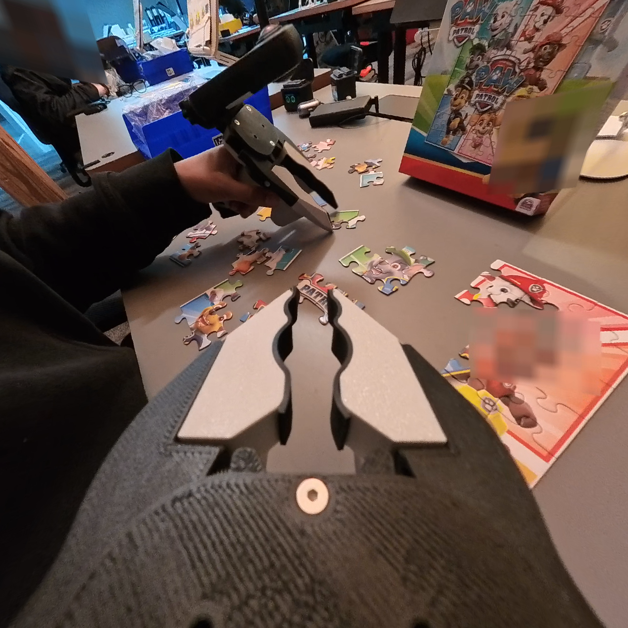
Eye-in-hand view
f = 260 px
[request] Check which of pixel (148, 74) and pixel (359, 582) is farther from the camera. Tell me briefly.
[reply] Pixel (148, 74).
[request] Can you see whether pixel (615, 207) or pixel (160, 2) is farther from the camera? Tell me briefly.
[reply] Pixel (160, 2), I'd say.
[request] How far does the camera sit from pixel (27, 259) (centimetres)? Answer in a sentence.
[reply] I'd estimate 28.5 centimeters.
